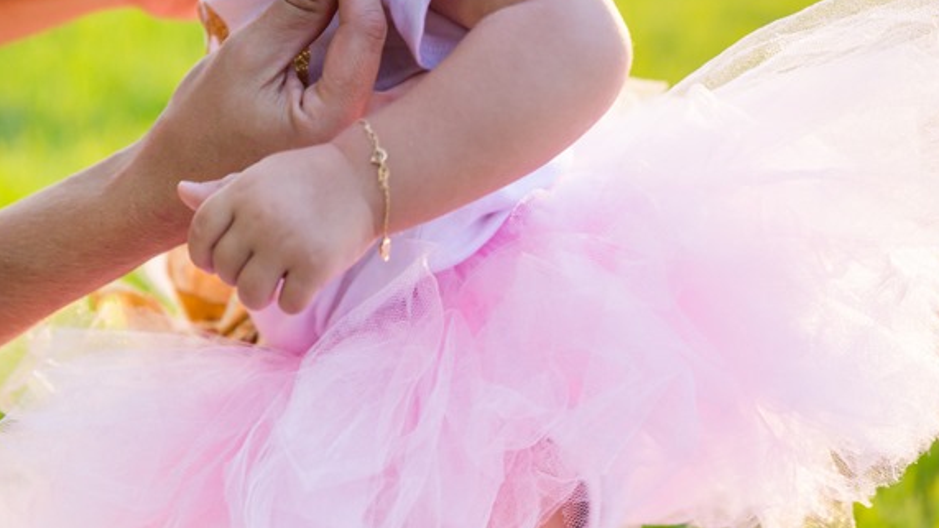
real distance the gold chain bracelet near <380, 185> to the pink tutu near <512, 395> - 105 mm
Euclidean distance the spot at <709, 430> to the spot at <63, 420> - 244 mm
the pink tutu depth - 891 mm
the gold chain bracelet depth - 828 mm
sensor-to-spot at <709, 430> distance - 922 mm
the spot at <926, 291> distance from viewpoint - 943 mm
